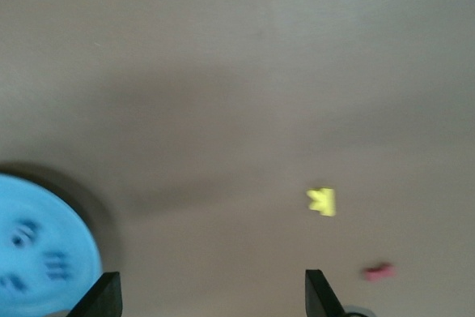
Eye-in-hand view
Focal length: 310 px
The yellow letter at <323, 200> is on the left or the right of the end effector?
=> Right
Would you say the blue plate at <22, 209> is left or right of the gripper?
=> Left
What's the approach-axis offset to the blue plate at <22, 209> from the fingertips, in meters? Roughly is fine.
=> Roughly 0.16 m
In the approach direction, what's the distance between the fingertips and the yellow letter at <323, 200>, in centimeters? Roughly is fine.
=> Roughly 18 cm
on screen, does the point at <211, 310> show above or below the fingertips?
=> Below
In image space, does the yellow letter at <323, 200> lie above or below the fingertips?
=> Above
